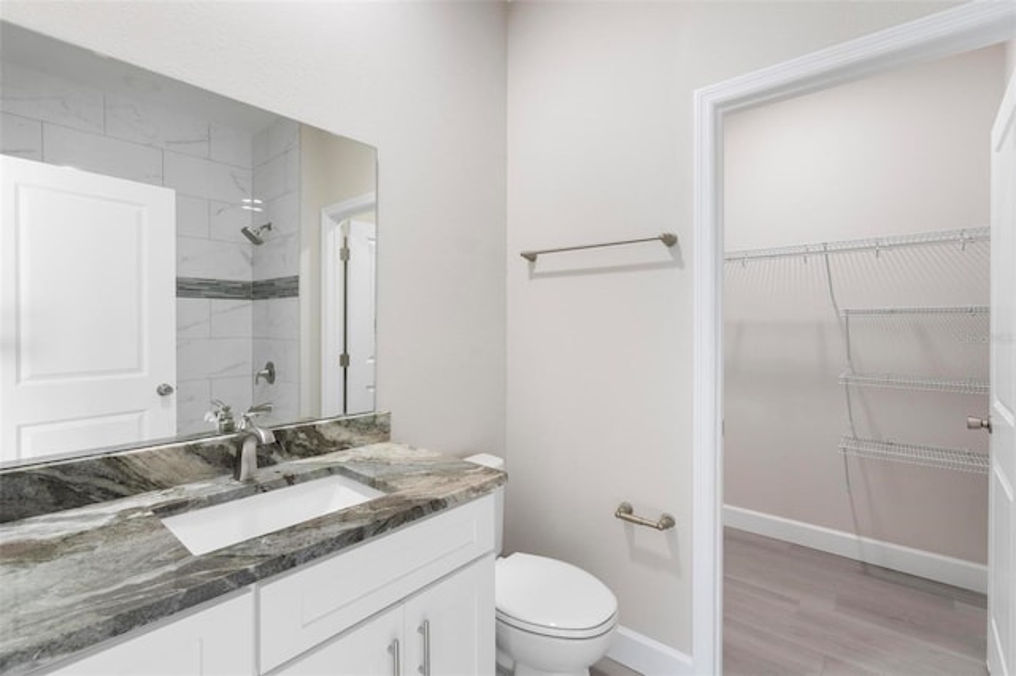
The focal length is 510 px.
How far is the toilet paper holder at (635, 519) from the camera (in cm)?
175.7
